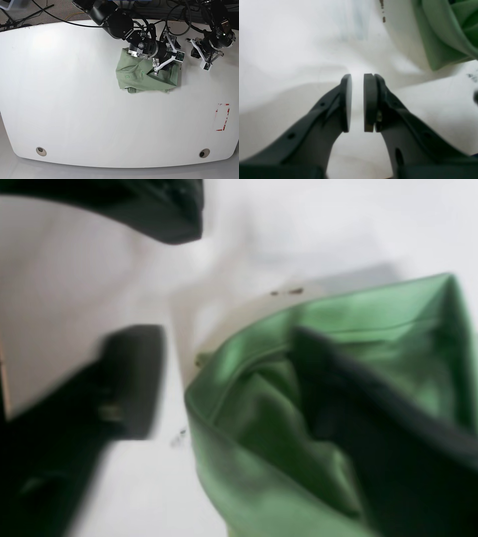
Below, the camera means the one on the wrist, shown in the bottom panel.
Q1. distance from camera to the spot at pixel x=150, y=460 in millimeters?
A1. ~166mm.

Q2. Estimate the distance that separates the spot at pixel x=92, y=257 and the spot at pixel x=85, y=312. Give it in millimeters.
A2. ~39mm.

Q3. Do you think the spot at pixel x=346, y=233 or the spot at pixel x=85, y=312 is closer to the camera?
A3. The spot at pixel x=85, y=312.

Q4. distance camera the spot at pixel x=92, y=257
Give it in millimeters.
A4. ~180mm.

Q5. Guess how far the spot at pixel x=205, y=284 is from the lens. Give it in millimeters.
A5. ~187mm.

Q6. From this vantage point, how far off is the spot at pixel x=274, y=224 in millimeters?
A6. ~200mm.

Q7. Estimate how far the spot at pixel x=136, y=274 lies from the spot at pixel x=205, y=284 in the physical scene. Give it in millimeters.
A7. ~47mm.

